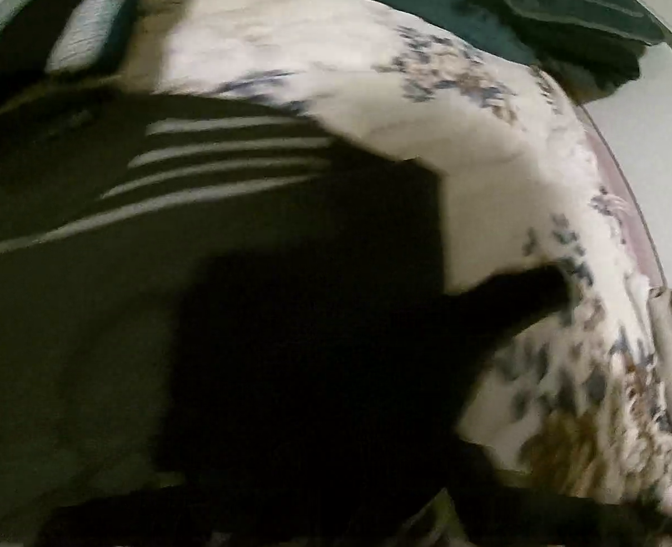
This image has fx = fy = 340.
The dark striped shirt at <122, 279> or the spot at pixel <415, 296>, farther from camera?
The spot at pixel <415, 296>
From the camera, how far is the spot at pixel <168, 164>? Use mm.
196 mm
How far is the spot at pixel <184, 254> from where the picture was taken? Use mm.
182 mm
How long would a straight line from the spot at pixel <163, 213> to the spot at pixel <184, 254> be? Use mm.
31 mm
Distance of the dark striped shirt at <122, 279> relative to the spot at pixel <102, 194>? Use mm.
62 mm
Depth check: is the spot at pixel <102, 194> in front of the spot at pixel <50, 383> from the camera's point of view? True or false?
False
